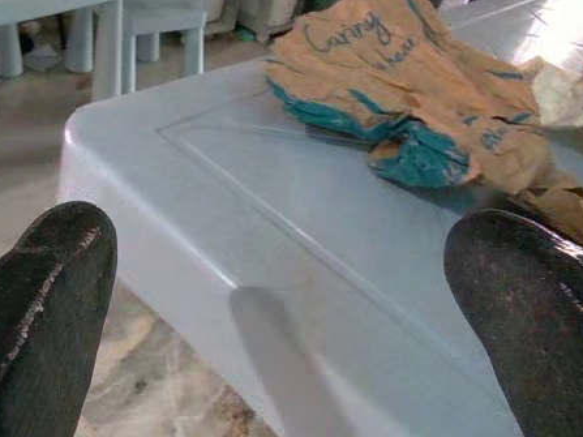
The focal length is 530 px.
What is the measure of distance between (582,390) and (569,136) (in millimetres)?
279

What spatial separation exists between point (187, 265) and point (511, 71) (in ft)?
0.551

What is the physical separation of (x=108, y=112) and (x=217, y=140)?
43 millimetres

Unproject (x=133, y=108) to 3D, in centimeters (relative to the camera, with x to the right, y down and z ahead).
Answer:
(-6.3, -4.4, 20.5)

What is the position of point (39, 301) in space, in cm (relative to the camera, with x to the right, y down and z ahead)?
(-3.2, 1.1, 6.6)

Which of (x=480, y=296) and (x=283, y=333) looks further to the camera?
(x=283, y=333)

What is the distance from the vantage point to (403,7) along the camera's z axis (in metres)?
0.271

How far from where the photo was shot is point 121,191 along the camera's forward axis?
175 mm

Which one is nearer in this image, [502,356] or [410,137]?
[502,356]

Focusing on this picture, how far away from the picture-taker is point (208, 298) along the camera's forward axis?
6.48 inches

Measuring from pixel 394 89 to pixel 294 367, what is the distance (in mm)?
129

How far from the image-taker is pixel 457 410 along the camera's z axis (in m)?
0.147

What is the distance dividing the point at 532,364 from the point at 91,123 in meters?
0.165

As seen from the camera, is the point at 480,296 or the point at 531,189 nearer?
the point at 480,296

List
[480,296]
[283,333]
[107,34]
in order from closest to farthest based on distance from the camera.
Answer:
[480,296]
[283,333]
[107,34]

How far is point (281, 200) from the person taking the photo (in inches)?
7.51

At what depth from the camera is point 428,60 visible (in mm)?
240

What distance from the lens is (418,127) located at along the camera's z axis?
205 millimetres

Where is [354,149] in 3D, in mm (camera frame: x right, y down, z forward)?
(27, -30, 231)

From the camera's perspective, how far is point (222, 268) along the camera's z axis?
16.0cm

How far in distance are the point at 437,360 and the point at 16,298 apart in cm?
12.3

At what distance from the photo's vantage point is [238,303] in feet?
0.519

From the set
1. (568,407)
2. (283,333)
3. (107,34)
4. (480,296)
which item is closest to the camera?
(568,407)
